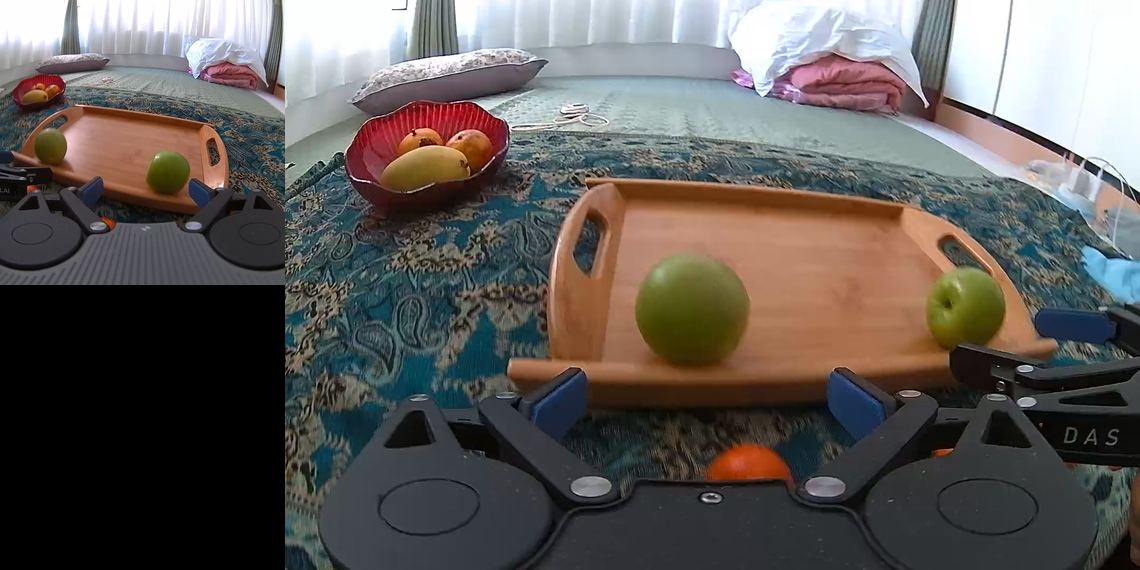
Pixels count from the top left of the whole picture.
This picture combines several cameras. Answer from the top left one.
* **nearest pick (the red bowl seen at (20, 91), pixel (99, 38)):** red bowl seen at (20, 91)
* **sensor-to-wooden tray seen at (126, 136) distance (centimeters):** 34.0
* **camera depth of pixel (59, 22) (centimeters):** 129.4
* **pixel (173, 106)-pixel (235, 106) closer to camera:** pixel (173, 106)
